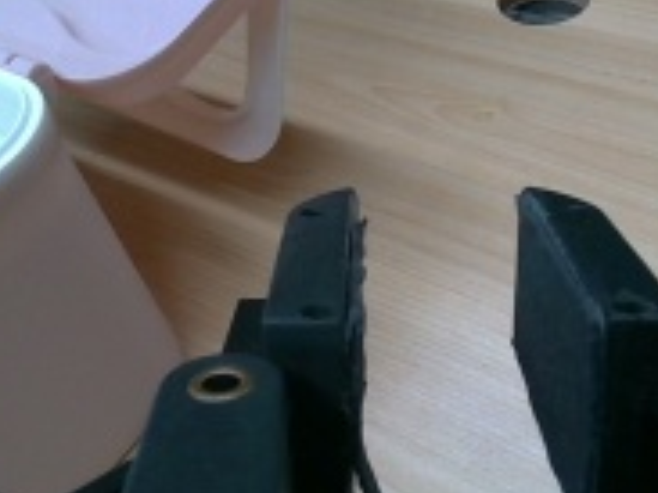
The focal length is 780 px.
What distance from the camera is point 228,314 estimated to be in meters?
0.325

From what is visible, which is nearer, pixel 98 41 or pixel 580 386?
pixel 580 386

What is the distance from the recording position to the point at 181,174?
0.385 meters

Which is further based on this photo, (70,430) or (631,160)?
(631,160)

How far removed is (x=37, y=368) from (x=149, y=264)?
0.117 m

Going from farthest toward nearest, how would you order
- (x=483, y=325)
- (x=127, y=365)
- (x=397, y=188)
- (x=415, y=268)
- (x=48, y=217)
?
1. (x=397, y=188)
2. (x=415, y=268)
3. (x=483, y=325)
4. (x=127, y=365)
5. (x=48, y=217)

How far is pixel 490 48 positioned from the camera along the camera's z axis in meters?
0.398

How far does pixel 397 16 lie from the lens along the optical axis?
0.433 metres

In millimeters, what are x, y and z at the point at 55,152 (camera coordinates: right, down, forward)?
(-75, -26, 218)

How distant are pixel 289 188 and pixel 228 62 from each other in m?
0.112

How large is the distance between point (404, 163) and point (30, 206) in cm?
18.6

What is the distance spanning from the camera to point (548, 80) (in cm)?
37.3

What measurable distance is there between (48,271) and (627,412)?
0.620ft

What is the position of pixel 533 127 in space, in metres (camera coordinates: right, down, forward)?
(0.095, -0.055, 0.355)

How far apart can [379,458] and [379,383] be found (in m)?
0.029

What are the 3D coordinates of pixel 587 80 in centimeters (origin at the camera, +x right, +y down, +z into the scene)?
(12.6, -8.0, 36.7)

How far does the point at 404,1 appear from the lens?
1.442 feet

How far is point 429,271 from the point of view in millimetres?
318

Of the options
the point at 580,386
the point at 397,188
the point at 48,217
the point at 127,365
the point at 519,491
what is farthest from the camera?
the point at 397,188

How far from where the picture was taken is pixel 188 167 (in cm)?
38.7

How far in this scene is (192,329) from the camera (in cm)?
32.5

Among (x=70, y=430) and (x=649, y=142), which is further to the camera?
(x=649, y=142)
